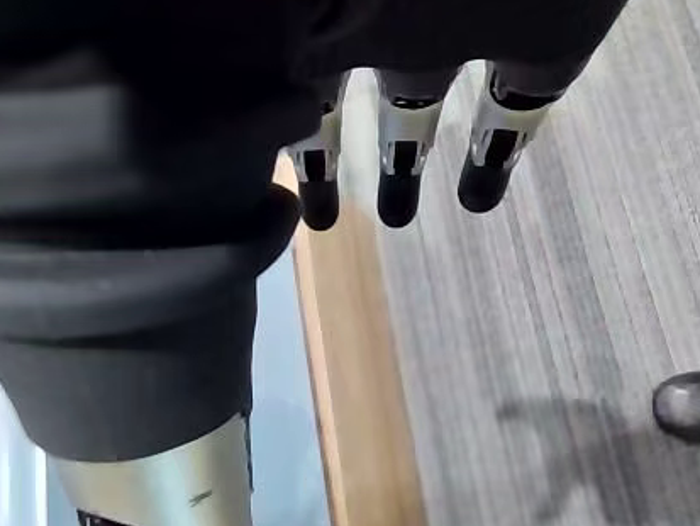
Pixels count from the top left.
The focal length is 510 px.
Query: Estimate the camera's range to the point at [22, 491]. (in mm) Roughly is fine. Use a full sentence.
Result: Along the camera's viewing axis, the point at [22, 491] is 189 millimeters out.
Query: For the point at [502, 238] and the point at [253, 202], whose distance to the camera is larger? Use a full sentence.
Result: Of the two, the point at [502, 238] and the point at [253, 202], the farther is the point at [502, 238].
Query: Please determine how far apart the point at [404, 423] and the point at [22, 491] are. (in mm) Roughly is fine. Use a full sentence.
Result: Measured point to point, the point at [404, 423] and the point at [22, 491] are 496 millimeters apart.
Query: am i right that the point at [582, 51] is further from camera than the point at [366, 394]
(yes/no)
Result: no
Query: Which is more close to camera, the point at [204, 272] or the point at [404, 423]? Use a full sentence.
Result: Comparing the point at [204, 272] and the point at [404, 423], the smaller distance from the camera belongs to the point at [204, 272].
